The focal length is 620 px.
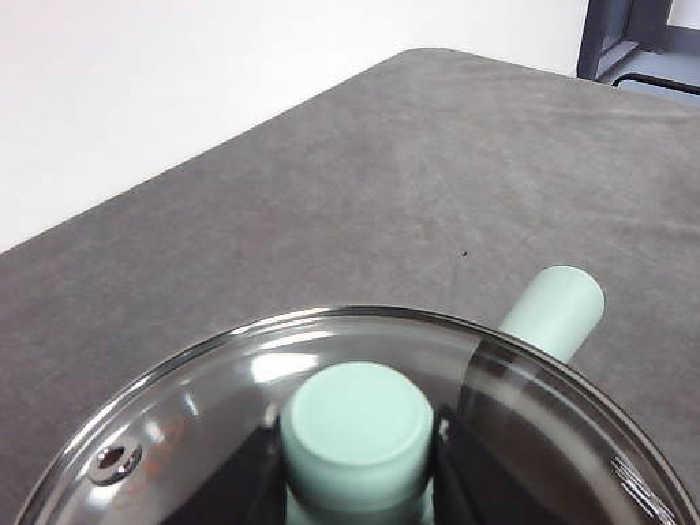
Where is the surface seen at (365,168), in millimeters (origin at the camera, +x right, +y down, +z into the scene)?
(14, -89, 589)

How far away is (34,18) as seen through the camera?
45.6 centimetres

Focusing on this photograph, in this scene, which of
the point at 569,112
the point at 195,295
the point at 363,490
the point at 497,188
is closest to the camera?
the point at 363,490

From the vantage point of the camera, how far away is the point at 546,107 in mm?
687

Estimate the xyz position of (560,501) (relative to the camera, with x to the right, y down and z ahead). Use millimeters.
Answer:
(55, 63, 161)

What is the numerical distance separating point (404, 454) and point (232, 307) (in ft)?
1.114

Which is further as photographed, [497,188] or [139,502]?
[497,188]

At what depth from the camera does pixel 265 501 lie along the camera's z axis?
3.56 inches

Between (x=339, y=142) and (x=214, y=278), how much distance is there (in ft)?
0.774

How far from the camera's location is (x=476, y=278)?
45.3 cm

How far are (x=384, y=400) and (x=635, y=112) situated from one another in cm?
65.5

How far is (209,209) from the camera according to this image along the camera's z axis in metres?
0.537

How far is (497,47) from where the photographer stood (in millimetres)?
1061

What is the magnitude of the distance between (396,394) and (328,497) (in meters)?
0.023

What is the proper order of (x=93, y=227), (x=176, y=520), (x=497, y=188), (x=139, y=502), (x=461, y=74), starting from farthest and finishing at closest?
(x=461, y=74) → (x=497, y=188) → (x=93, y=227) → (x=139, y=502) → (x=176, y=520)

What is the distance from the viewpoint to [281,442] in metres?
0.106

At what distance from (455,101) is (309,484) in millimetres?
651

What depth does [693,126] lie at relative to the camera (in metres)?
0.640

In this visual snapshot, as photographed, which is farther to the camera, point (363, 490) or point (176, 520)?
point (363, 490)

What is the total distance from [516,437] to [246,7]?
543 mm

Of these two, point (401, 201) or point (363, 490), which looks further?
point (401, 201)

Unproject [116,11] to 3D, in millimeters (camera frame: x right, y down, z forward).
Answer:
(-185, -199, 503)

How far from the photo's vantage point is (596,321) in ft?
0.842
